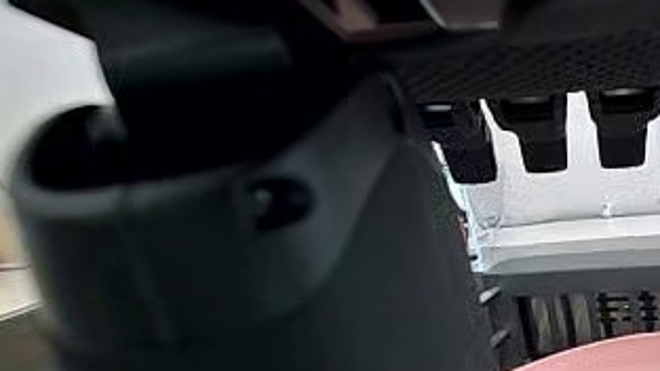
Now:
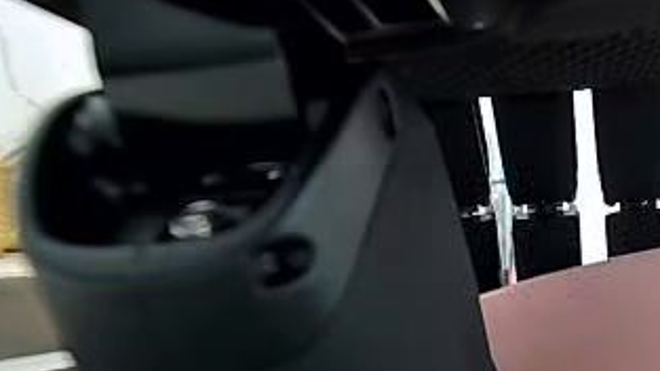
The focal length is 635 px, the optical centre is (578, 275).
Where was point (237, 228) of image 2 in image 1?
on the gripper
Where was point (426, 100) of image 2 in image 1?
on the gripper
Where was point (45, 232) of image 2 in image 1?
on the gripper
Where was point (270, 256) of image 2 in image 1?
on the gripper
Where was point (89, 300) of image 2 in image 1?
on the gripper
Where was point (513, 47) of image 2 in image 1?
on the gripper
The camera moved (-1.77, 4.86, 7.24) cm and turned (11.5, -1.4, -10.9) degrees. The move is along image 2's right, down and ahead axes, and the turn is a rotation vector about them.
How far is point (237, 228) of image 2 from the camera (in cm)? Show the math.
Same point in image 1: it moves with the camera, so can't triangulate
Estimated depth: about 4.3 cm
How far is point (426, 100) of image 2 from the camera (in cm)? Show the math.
Same point in image 1: it moves with the camera, so can't triangulate
Estimated depth: about 8.1 cm
